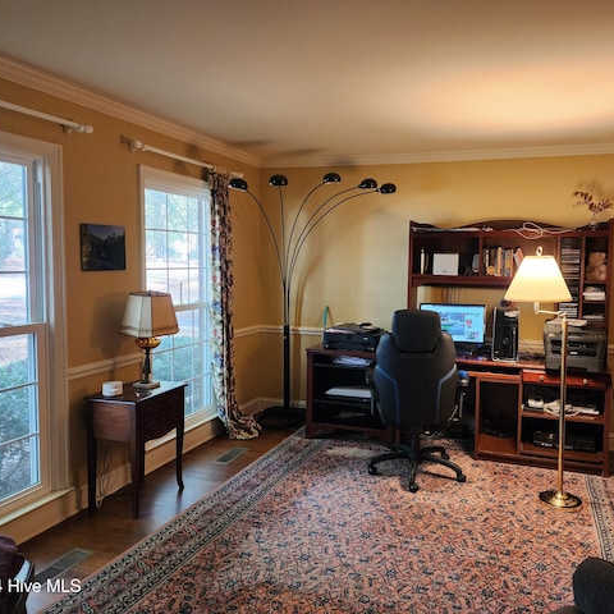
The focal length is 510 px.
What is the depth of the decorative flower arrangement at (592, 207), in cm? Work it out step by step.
Edge pixels: (575, 190), (597, 224)
True size: about 30.1 cm
Apparent size = sqrt((597 - 575)^2 + (224 - 190)^2) = 40 px
Distance = focal length * true size / apparent size = 510 * 30.1 / 40 = 383.8 cm
